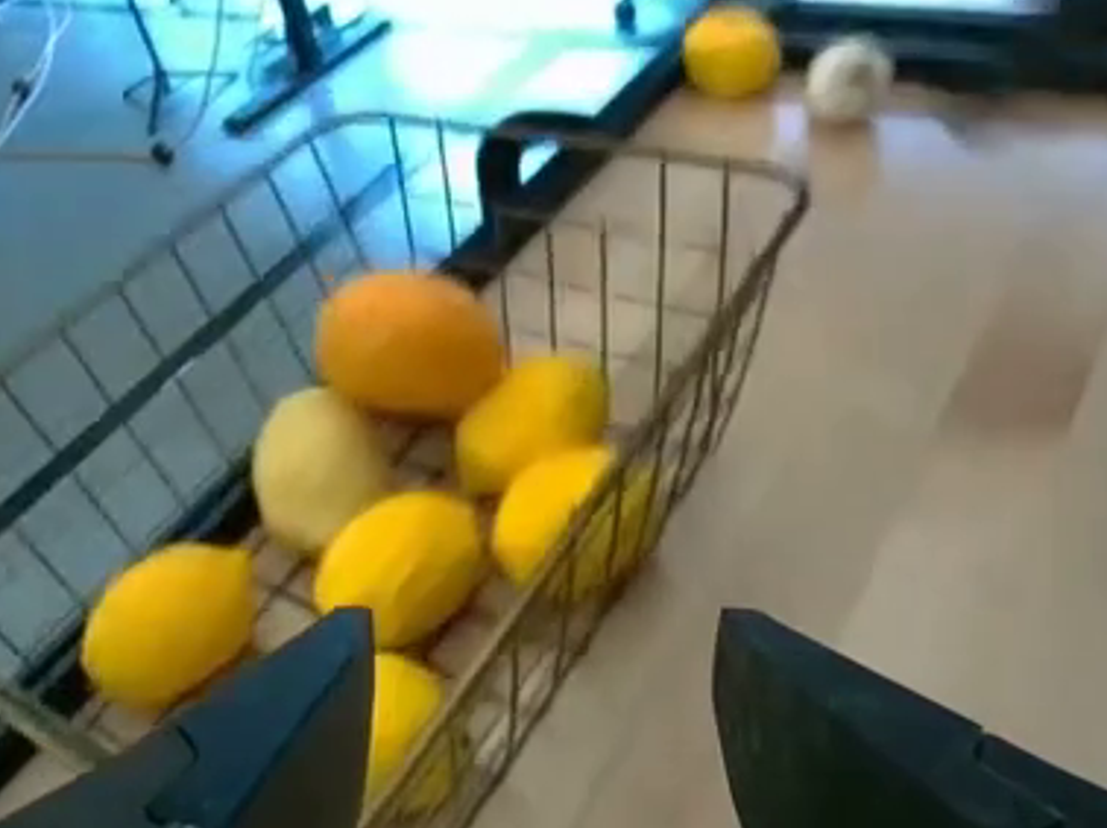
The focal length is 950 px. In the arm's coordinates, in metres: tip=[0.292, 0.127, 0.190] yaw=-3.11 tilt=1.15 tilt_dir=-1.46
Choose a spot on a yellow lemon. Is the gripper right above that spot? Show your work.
Yellow lemon: pixel (174, 612)
Where the gripper would land: below the picture
Offset right in the picture ≈ -0.145 m
Offset up in the picture ≈ 0.150 m
Picture right, in the arm's axes = (cos(yaw), sin(yaw)) = (cos(-3.11), sin(-3.11)) = (-1.000, -0.032)
Picture up, in the arm's axes = (-sin(yaw), cos(yaw)) = (0.032, -1.000)
Move = offset right × picture right + offset up × picture up = -0.145 × (-1.000, -0.032) + 0.150 × (0.032, -1.000) = (0.150, -0.145) m
Target = tip + move = (0.292, 0.127) + (0.150, -0.145) = (0.442, -0.018) m
Length of the move = √(0.150² + (-0.145)²) = 0.209 m
Lined up (within 0.02 m)? 0.209 ≥ 0.02, so no
